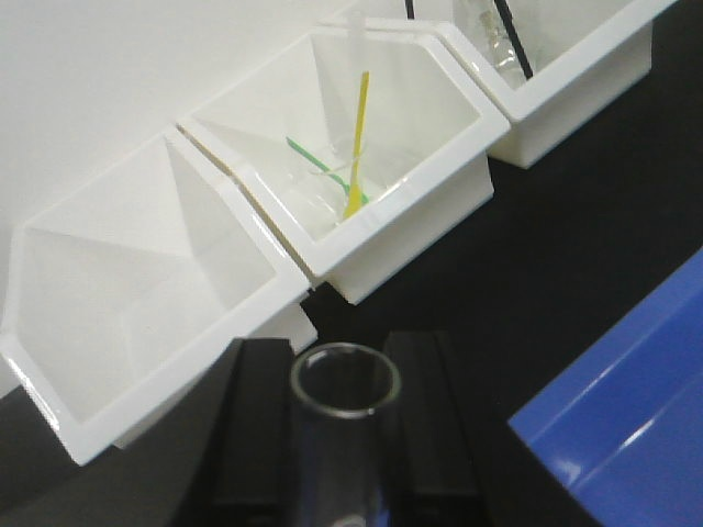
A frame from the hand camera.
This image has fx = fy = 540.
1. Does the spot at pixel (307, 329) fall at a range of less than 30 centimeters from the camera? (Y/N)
N.
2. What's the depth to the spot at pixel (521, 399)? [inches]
Somewhere near 10.3 inches.
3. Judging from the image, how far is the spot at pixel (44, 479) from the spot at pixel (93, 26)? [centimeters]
Around 33.4 centimeters.
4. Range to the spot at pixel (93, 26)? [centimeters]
Maybe 42.3 centimeters.
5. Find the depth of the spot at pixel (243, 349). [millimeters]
Roughly 116 millimeters from the viewpoint.
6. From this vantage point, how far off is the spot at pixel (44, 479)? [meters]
Estimated at 0.377 meters.
